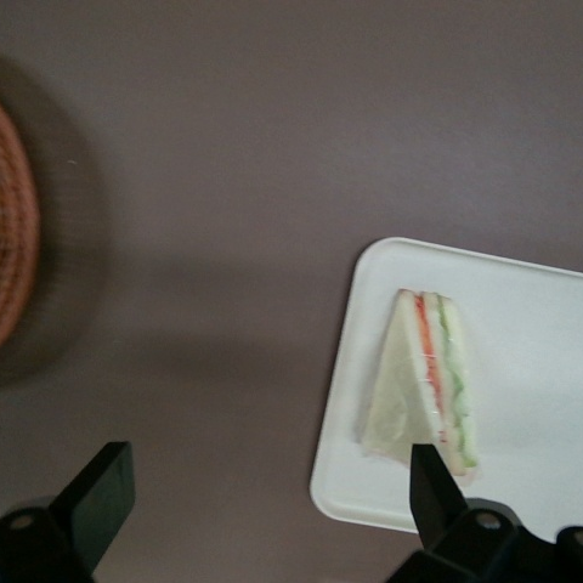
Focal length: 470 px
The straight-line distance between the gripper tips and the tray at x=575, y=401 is 35.8 cm.
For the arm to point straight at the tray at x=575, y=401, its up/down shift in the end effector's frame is 8.2 cm down.
